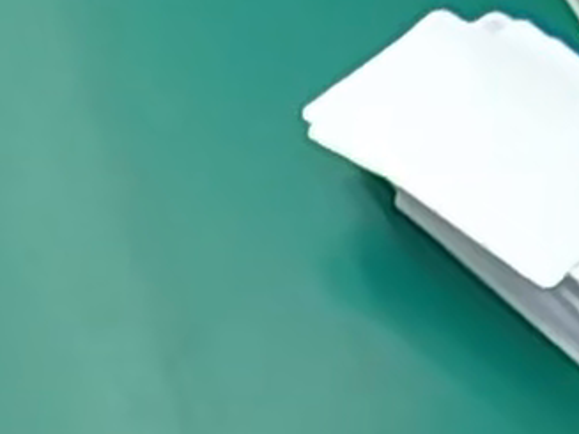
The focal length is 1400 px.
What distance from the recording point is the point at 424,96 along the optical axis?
368mm

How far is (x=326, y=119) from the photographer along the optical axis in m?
0.366

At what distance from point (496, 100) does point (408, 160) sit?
0.030m

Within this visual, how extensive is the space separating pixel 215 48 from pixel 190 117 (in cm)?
4.3

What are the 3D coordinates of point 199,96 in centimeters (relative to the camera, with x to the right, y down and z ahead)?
(-4.1, -5.5, 66.3)

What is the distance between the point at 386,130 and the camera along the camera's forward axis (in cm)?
36.1

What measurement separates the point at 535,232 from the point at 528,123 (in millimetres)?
36

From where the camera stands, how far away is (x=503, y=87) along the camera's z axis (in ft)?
1.192

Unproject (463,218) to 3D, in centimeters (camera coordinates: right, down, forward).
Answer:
(4.1, 0.0, 33.3)

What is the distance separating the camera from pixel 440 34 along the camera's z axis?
38.3 cm

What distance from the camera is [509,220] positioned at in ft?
1.089

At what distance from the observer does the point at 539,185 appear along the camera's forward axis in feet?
1.106

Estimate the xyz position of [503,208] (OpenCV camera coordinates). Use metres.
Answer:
(0.051, -0.002, 0.334)

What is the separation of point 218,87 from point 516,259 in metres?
0.342

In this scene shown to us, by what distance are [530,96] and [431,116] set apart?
2.6 cm

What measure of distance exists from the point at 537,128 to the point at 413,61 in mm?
45

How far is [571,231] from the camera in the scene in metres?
0.329

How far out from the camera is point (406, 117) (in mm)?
363
